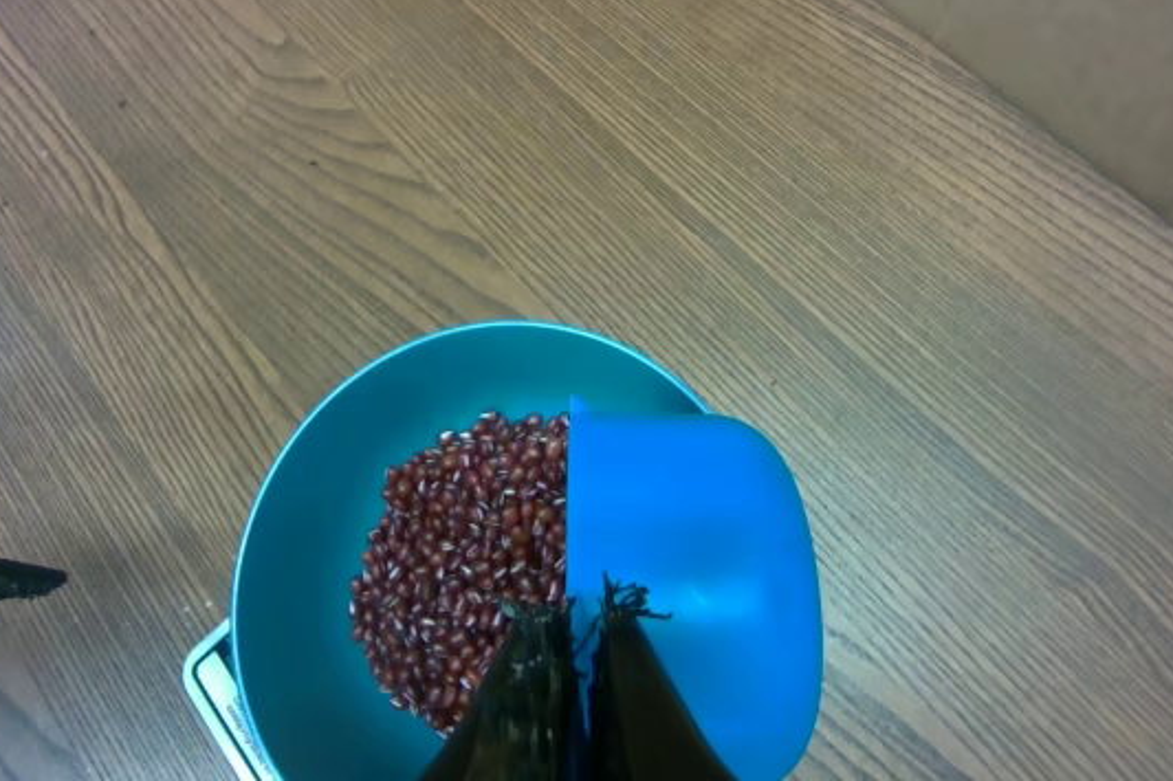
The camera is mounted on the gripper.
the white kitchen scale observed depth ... 11.6 inches.
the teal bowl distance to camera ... 9.1 inches.
